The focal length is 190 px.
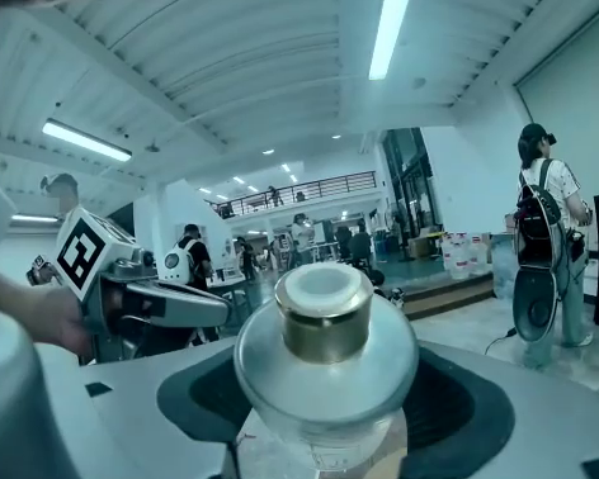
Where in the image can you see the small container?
(325, 346)

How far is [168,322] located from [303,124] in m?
3.087

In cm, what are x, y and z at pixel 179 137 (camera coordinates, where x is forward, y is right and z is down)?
(238.9, -172.7, -143.3)

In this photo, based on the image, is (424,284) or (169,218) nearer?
(424,284)

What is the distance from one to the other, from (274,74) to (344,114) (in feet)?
4.011

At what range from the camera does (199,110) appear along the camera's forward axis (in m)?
2.050

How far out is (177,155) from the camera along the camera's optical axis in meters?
2.778

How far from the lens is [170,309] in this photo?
0.164 meters

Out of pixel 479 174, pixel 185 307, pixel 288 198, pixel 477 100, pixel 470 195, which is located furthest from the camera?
pixel 288 198

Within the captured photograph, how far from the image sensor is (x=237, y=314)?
2.686 m

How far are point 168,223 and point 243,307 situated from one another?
84.84 inches

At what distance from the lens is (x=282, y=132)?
2738 millimetres

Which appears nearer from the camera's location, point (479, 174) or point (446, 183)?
point (479, 174)

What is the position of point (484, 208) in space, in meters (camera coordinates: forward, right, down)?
(2.116, 2.781, -0.515)

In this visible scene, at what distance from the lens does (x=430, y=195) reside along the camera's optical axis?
4188mm

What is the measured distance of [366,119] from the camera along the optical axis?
251.9 cm

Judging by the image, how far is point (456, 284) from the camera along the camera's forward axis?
200.9 cm

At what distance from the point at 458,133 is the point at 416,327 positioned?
3144 mm
